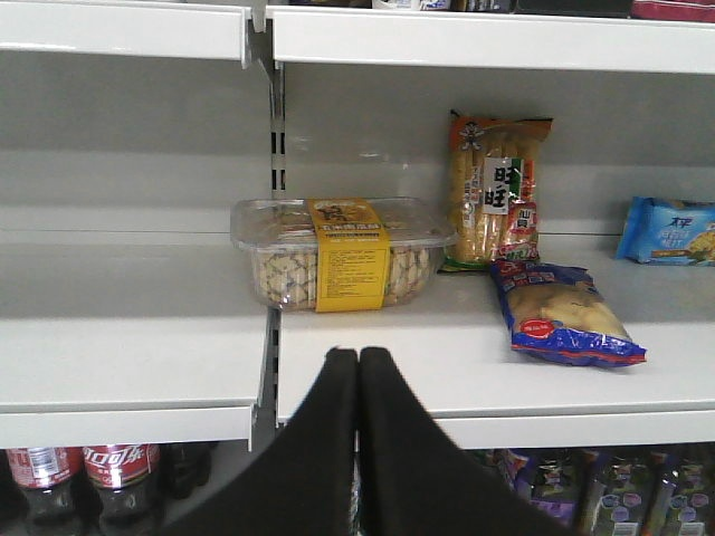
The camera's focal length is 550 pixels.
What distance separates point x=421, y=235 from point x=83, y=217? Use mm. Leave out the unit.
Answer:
455
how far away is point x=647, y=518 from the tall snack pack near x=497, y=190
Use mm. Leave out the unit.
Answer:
424
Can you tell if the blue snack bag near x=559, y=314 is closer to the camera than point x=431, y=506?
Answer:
no
